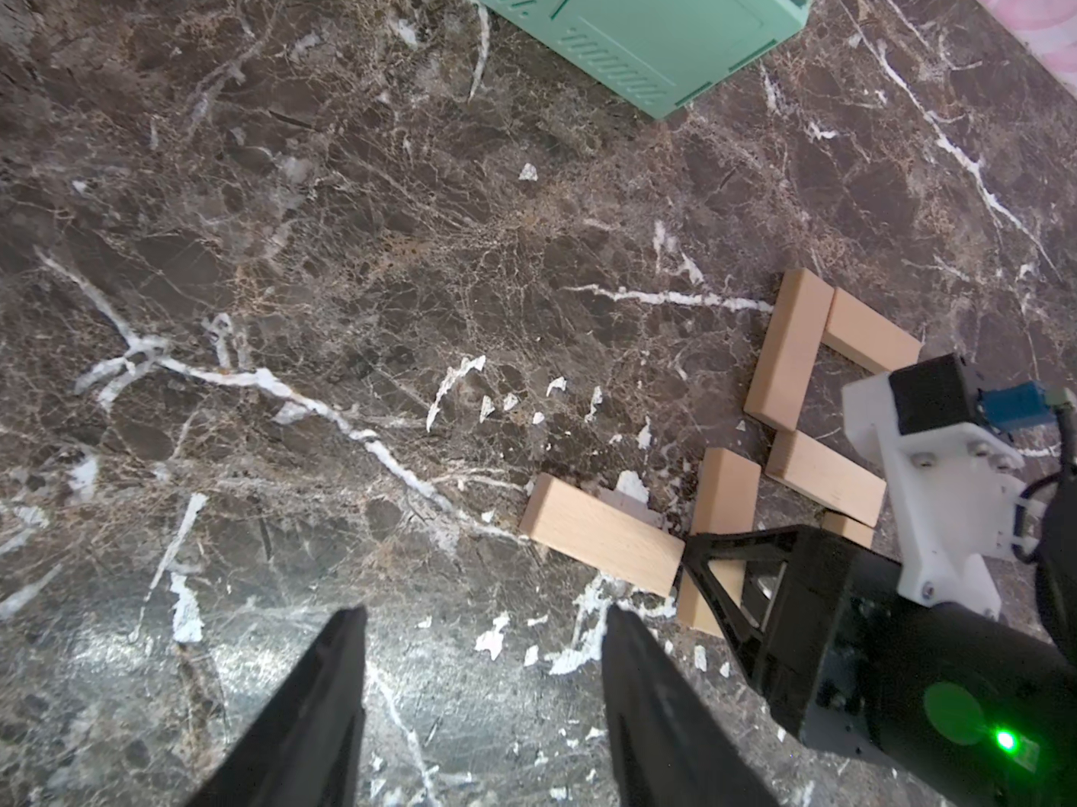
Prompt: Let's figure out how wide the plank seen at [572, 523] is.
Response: 2.8 centimetres wide.

